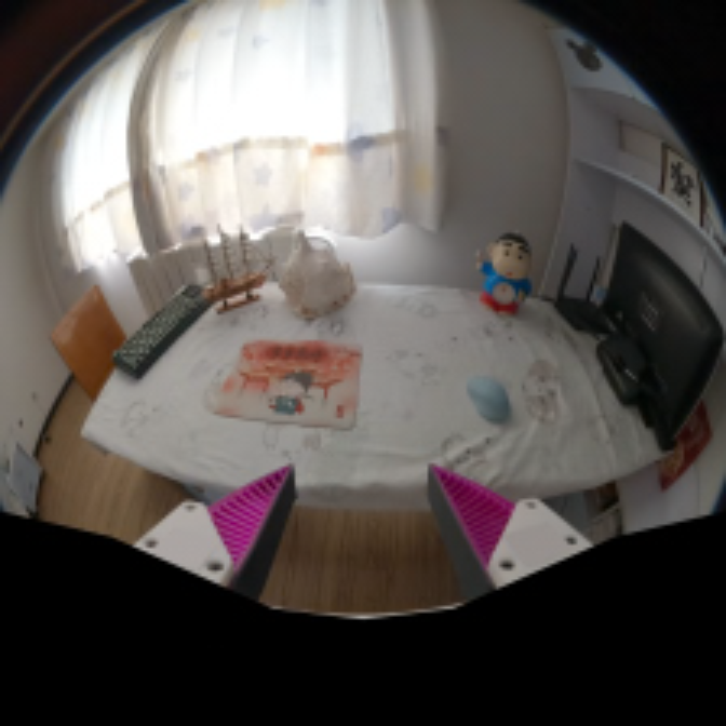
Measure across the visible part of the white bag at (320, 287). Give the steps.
Actual span ≈ 18.7 cm
Edges: (292, 253), (340, 311)
Apparent span = √((340 - 292)² + (311 - 253)²) = 75 px
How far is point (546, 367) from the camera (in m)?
0.55
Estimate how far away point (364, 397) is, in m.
0.50
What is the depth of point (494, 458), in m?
0.41
